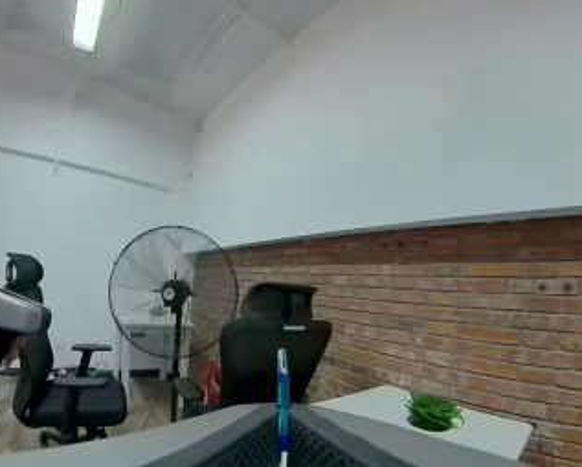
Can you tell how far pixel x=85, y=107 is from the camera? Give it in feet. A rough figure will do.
about 9 feet
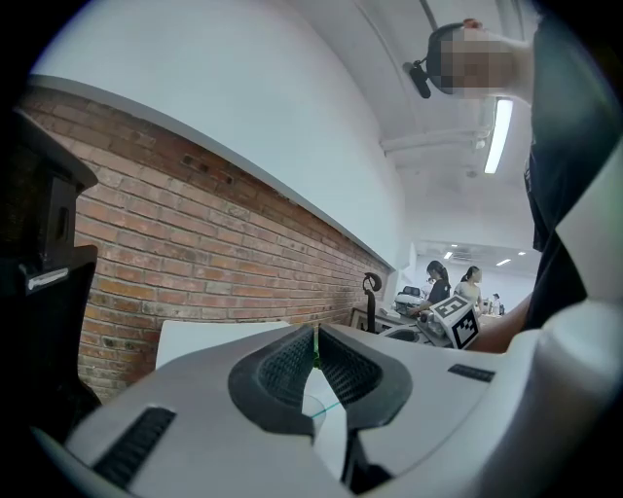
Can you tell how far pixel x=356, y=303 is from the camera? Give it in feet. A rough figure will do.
about 6 feet
